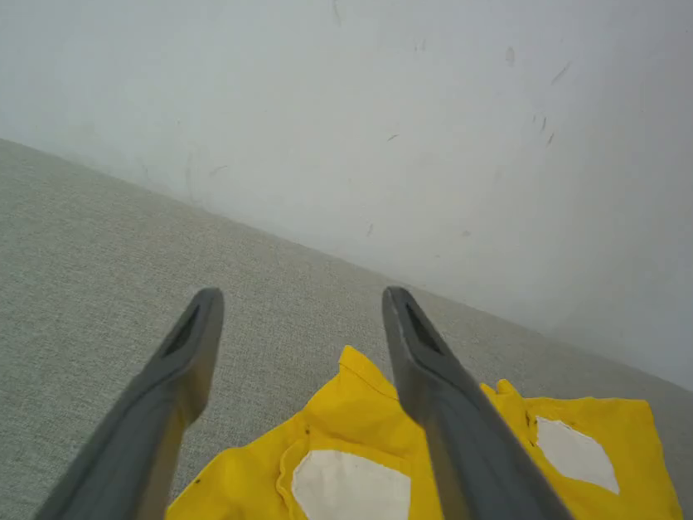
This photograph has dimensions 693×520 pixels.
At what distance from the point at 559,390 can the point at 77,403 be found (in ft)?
1.284

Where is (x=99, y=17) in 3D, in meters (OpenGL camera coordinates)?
(-0.291, 0.287, -0.447)

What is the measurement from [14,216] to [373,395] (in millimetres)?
296

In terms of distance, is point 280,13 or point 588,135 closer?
point 280,13

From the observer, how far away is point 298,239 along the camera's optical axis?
0.594 metres

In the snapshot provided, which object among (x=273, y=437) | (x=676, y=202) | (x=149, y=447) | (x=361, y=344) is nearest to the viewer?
(x=149, y=447)

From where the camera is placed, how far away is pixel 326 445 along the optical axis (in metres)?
0.231

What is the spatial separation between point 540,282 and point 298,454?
1.686 ft

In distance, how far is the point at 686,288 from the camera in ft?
2.052

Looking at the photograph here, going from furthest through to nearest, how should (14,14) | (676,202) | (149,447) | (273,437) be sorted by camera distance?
(676,202)
(14,14)
(273,437)
(149,447)

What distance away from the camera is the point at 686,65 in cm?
47.3

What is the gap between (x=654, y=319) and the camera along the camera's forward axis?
65.5cm

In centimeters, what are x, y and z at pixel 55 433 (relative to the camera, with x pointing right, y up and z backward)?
(-13.6, -8.2, -18.4)

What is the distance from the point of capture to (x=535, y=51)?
46.8cm

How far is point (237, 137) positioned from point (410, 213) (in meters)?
0.253

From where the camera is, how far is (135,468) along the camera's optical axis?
6.0 centimetres

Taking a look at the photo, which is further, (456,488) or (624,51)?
(624,51)

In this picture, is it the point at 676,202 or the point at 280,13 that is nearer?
the point at 280,13

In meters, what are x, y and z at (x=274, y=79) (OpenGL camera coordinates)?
(-0.088, 0.219, -0.485)

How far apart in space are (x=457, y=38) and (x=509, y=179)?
18.8cm

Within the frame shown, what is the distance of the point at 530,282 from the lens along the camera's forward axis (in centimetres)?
62.5

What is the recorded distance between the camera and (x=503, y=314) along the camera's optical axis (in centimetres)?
65.6

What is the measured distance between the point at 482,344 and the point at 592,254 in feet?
0.967
